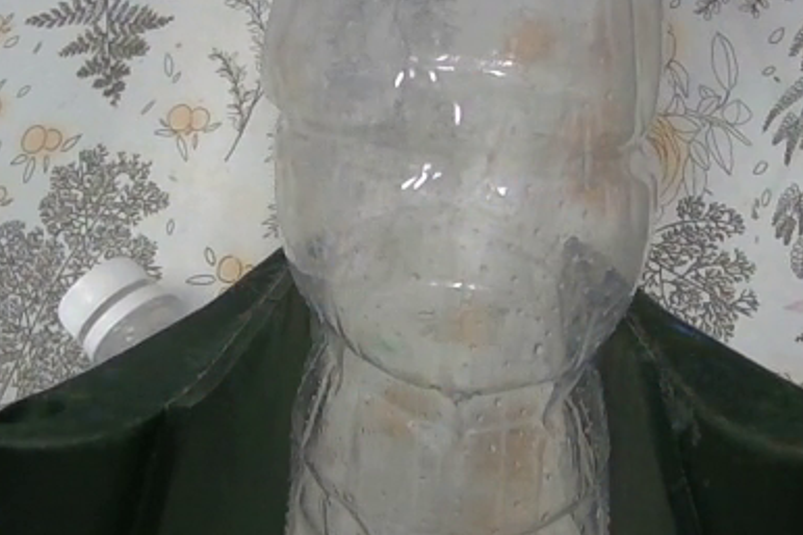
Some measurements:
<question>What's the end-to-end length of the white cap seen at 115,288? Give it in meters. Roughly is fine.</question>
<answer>0.03 meters or so.</answer>
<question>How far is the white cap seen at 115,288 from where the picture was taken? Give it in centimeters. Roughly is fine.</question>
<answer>The camera is 25 centimeters from the white cap seen at 115,288.</answer>
